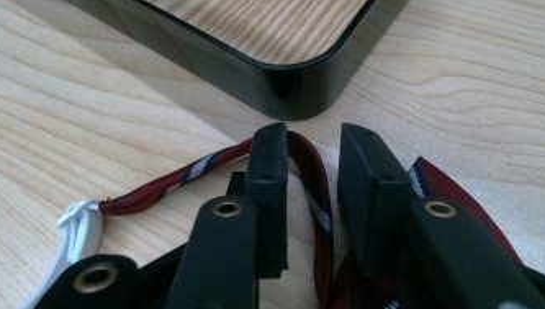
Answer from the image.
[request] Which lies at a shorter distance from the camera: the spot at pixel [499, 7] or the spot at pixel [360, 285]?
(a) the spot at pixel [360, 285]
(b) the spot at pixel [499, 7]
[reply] (a)
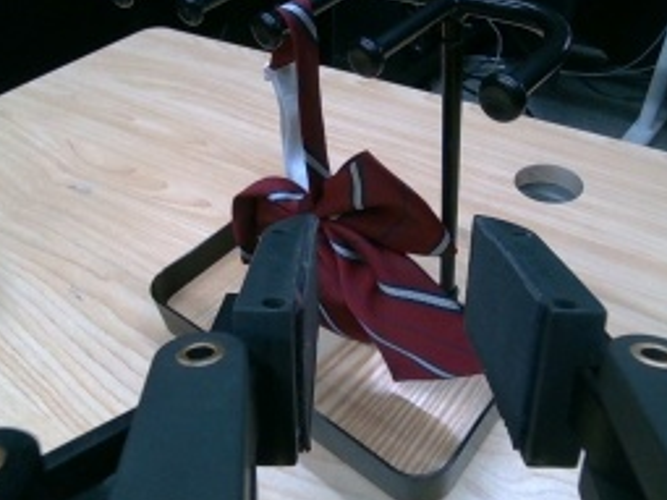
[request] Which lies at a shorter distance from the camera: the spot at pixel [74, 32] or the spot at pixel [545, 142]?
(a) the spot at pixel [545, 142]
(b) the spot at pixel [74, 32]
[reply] (a)
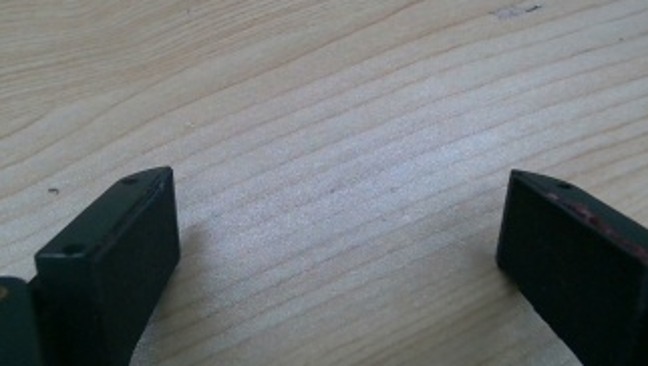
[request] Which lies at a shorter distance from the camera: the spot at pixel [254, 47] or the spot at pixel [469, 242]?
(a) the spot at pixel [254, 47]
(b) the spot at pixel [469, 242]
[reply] (b)
